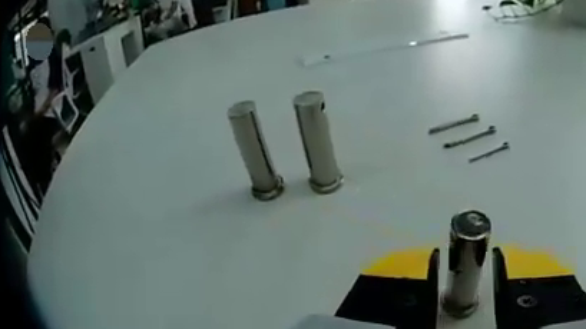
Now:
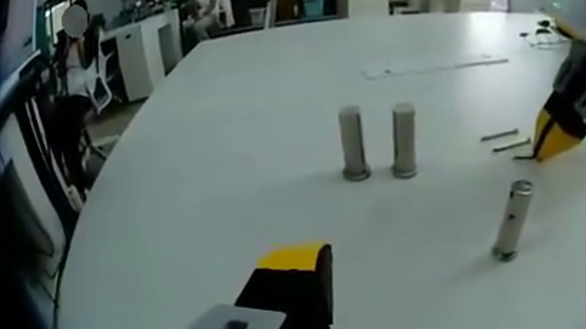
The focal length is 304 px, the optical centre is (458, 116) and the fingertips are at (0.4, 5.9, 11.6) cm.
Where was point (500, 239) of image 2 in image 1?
[453, 289]
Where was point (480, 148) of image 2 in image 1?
[428, 143]
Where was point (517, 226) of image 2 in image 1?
[473, 275]
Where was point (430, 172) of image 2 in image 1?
[359, 181]
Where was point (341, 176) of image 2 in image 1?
[250, 194]
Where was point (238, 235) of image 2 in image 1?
[141, 272]
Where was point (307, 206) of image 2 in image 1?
[207, 236]
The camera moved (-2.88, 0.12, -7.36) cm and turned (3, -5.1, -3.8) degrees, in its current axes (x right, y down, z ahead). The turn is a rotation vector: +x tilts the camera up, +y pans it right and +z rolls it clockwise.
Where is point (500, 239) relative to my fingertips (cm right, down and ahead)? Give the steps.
Same point in image 1: (453, 289)
Lens distortion: too large to triangulate
Depth ≈ 19.1 cm
Right of the camera ≈ 2.8 cm
Down from the camera ≈ 8.3 cm
From the fingertips = (right, down, depth) - fingertips = (2.8, 8.3, 19.1) - (0.4, 5.9, 11.6) = (2.4, 2.4, 7.5) cm
Would closing now pinch that exact spot? no
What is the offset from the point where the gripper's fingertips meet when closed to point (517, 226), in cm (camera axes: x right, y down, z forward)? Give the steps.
Same point in image 1: (473, 275)
Lens distortion: significant, but it mostly cancels in the depth
Without the rotation = (473, 275) rotated by (-3, 5.1, 3.8) degrees = (490, 299)
Disparity in y = 299 - 226 = 73 px
Pixels from centre = 299 - 116 = 183 px
Depth = (focal length * move down - pixels from centre * move ahead) / disparity = (304 * 0.12 - 183 * (-7.36)) / 73 = (36.48 - (-1346.88)) / 73 = 1383.36 / 73 = 19.0 cm
Right of the camera ≈ 3.9 cm
Down from the camera ≈ 7.4 cm
From the fingertips = (right, down, depth) - fingertips = (3.9, 7.4, 19.0) - (0.4, 5.9, 11.6) = (3.5, 1.5, 7.4) cm
Would closing now pinch that exact spot? no
